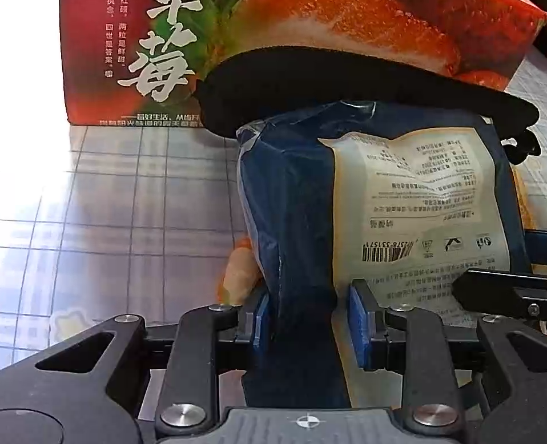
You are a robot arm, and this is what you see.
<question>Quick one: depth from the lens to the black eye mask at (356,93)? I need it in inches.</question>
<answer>8in</answer>
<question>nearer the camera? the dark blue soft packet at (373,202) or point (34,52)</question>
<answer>the dark blue soft packet at (373,202)</answer>
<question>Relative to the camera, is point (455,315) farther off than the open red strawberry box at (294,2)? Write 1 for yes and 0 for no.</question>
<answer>0</answer>
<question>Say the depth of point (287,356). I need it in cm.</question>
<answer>14cm</answer>
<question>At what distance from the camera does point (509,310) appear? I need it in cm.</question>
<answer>16cm</answer>
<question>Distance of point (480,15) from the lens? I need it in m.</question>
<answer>0.22m</answer>
